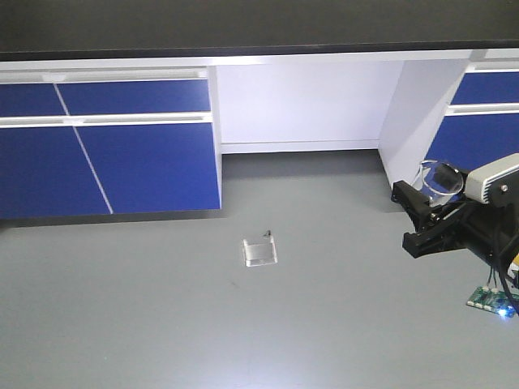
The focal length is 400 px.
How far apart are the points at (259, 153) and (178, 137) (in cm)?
60.9
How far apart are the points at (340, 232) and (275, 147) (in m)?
0.476
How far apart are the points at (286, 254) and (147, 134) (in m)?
0.658
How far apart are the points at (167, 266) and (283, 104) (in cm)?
75.5
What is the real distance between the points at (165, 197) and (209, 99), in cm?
46.5
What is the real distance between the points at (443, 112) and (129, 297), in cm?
118.2
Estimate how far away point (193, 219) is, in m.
1.574
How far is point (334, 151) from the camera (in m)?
1.761
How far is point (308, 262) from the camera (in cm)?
144.9
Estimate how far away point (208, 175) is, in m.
1.343
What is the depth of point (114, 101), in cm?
110.4
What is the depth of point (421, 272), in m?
1.436
